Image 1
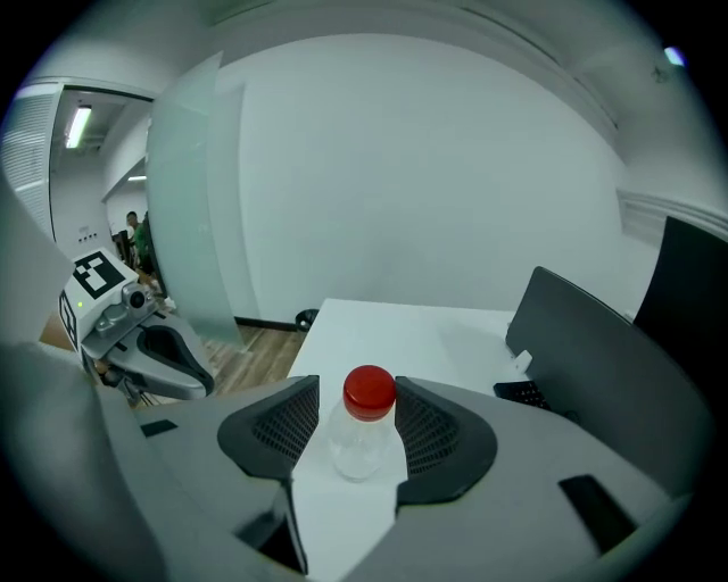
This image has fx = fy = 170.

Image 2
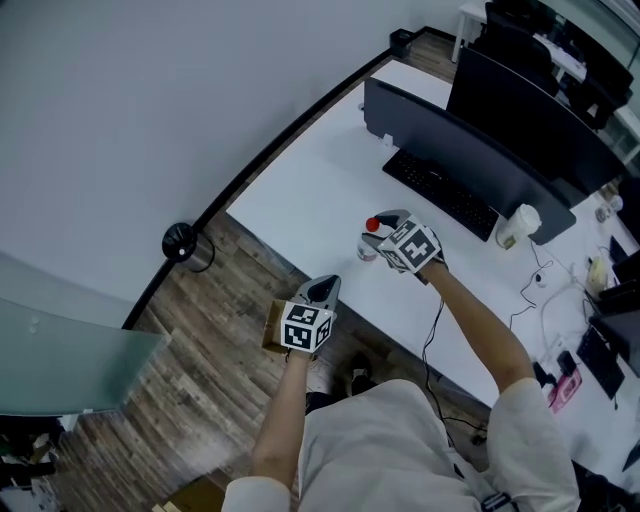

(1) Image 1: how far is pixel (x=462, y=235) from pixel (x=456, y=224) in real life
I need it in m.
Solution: My estimate is 0.093m.
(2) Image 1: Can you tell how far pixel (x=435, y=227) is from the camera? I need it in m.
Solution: I'd say 1.082m.
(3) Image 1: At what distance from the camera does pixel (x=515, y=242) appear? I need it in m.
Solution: Close to 1.049m.
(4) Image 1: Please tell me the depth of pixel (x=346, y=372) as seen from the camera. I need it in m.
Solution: Roughly 0.358m.
